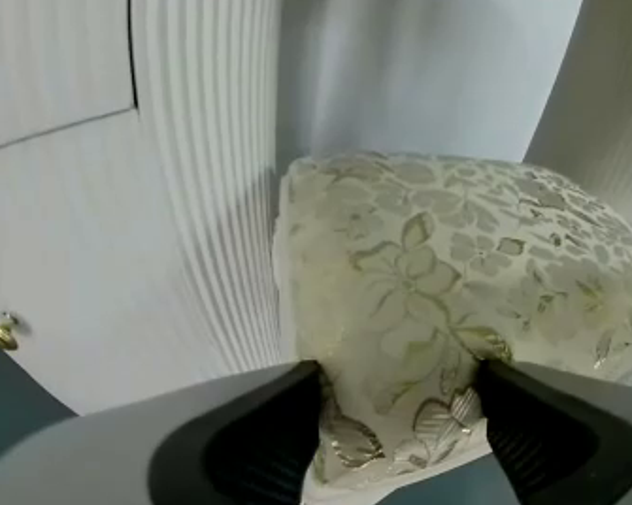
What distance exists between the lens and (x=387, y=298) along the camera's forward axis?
99mm

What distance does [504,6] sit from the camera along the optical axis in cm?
41.9

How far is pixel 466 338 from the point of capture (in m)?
0.086

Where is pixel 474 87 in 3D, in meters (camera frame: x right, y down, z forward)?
(0.381, -0.425, 0.569)

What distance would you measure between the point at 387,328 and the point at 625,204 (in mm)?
405

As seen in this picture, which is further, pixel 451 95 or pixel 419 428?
pixel 451 95

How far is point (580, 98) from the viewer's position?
0.235 meters

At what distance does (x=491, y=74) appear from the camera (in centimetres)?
54.4

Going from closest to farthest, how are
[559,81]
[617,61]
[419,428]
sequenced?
1. [419,428]
2. [617,61]
3. [559,81]

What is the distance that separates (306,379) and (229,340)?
23.1cm

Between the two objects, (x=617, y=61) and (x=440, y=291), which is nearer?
(x=440, y=291)

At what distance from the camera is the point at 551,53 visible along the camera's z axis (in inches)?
19.22

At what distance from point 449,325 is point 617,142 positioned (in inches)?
14.79

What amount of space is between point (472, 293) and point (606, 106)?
1.213 ft

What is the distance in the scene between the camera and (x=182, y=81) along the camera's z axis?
150mm

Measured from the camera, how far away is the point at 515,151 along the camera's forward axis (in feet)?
2.338

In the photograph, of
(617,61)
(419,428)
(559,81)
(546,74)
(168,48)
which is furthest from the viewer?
(546,74)

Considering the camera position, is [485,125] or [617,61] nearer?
[617,61]

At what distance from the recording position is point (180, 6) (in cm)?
12.2

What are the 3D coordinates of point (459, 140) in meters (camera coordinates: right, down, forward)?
(0.385, -0.314, 0.676)

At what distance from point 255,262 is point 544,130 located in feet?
1.452

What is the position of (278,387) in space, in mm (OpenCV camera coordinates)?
(-11, 36, 76)

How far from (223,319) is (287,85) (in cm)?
48.5
